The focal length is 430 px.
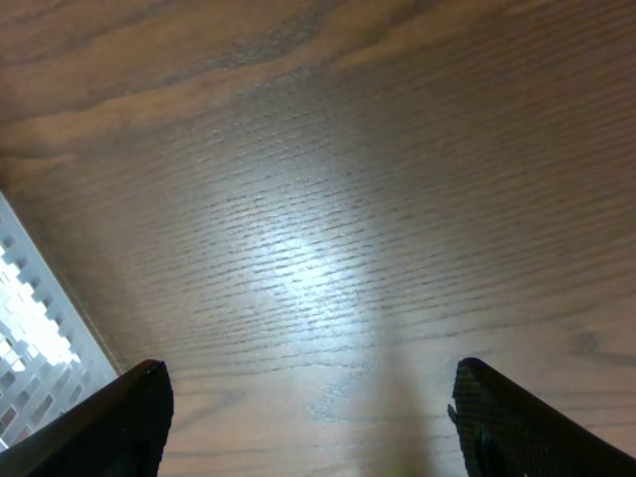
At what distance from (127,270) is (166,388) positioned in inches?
7.01

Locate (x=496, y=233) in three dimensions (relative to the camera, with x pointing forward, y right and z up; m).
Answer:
(0.225, 0.092, 0.002)

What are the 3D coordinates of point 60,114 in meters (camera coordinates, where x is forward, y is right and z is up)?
(0.210, -0.129, 0.062)

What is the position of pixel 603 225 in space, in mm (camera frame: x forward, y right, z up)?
(219, 144, 6)

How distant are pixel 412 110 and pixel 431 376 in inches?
6.63

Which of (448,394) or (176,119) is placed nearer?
(176,119)

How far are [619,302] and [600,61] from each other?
13.2 cm

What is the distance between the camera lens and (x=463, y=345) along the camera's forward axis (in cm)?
26.2

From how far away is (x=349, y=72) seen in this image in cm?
19.2

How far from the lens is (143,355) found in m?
0.284

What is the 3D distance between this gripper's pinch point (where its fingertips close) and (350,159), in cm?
13.9

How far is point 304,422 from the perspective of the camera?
30.4 centimetres

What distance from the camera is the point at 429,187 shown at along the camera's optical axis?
8.50 inches

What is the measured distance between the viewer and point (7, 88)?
0.205m

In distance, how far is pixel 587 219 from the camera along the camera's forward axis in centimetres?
21.8

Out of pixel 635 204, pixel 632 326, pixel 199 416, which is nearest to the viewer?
pixel 635 204

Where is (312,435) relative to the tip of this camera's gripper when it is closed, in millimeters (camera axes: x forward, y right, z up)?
(215, -1, -108)

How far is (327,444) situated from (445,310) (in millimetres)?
142

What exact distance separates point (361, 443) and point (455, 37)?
26.7cm

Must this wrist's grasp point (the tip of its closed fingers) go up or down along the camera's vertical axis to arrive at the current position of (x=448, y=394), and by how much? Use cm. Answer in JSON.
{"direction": "down", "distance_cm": 6.7}

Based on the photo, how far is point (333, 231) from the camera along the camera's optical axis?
0.757ft

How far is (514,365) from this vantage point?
0.267m

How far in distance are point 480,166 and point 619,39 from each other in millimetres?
73

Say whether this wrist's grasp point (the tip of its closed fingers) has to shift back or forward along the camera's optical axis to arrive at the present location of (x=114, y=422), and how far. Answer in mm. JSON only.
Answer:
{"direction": "back", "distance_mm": 26}

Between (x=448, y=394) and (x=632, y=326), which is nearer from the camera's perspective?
(x=632, y=326)

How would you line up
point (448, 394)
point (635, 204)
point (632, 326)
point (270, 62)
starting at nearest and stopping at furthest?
point (270, 62) < point (635, 204) < point (632, 326) < point (448, 394)

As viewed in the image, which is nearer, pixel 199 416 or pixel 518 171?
pixel 518 171
